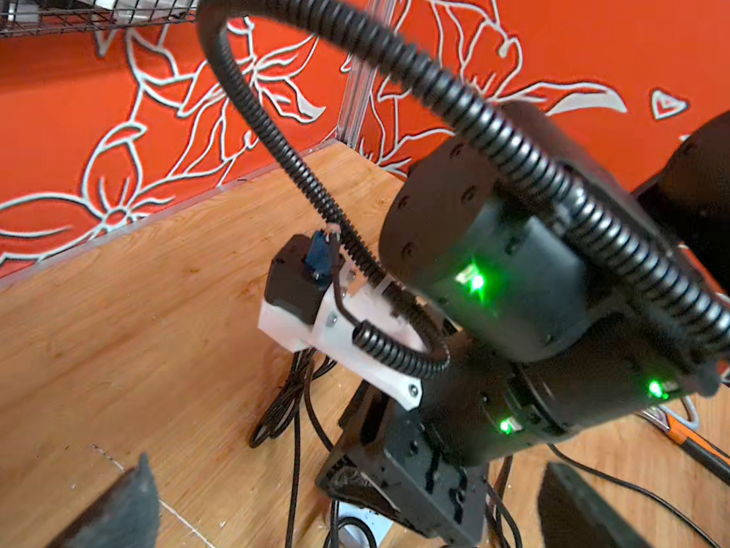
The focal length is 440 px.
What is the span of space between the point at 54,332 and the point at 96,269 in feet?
0.264

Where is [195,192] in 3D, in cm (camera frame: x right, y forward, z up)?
(-23.9, 61.0, 10.9)

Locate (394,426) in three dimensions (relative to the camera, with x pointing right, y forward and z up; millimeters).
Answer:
(14, 222, -68)

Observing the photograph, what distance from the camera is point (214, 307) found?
1.543 feet

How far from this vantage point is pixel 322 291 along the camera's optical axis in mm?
209

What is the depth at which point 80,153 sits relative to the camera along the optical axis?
17.28 inches

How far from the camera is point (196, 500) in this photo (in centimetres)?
34.6

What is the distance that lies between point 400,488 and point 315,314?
89 millimetres

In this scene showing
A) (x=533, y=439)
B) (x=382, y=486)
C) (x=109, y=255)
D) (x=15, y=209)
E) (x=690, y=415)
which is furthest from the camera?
(x=690, y=415)

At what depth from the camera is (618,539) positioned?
3.01 inches

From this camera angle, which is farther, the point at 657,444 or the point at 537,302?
the point at 657,444

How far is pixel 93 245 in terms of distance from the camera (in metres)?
0.488

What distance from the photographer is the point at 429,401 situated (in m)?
0.226

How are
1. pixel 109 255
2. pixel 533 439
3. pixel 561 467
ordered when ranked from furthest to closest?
pixel 109 255
pixel 533 439
pixel 561 467

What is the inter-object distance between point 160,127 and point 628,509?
2.014 feet

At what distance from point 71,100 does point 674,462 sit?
2.319 ft

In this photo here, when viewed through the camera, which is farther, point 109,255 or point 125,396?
point 109,255

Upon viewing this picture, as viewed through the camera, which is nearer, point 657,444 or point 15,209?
point 15,209

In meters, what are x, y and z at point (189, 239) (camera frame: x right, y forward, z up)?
(-0.214, 0.528, 0.040)

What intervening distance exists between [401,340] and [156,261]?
387mm

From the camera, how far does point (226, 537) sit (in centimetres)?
33.6

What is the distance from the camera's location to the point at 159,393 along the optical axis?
0.391m

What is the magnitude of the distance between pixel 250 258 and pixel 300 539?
0.955 feet
